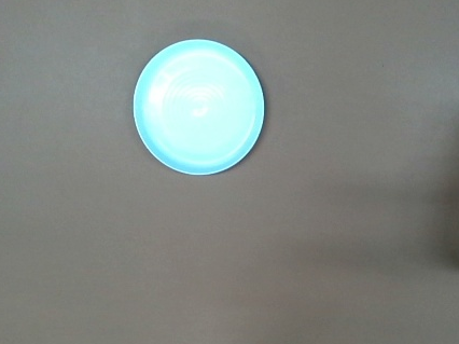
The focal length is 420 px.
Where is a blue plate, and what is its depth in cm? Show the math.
Position in the image: (198, 100)
Edge pixels: (198, 40), (198, 174)
Size in pixels = 174 - 40 = 134 px
Real size ≈ 18.2 cm
Depth = focal length · real size / size in pixels = 420 · 18.2 / 134 = 57.0 cm
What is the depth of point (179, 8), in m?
0.571
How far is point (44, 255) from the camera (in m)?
0.655
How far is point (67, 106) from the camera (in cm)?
60.5
